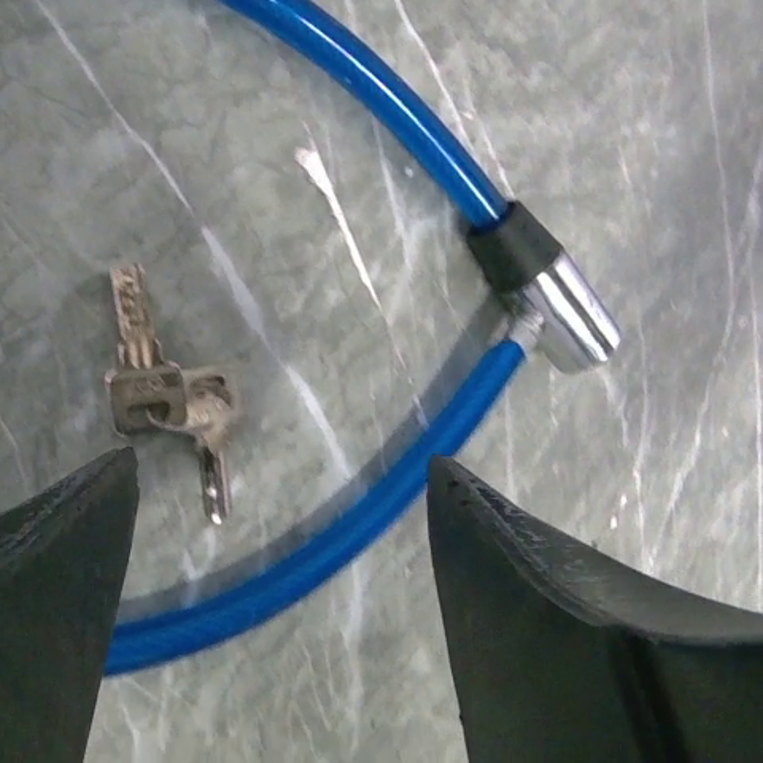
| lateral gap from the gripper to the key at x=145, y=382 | left: 0.035 m |
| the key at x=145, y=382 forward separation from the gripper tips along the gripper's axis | 0.027 m |
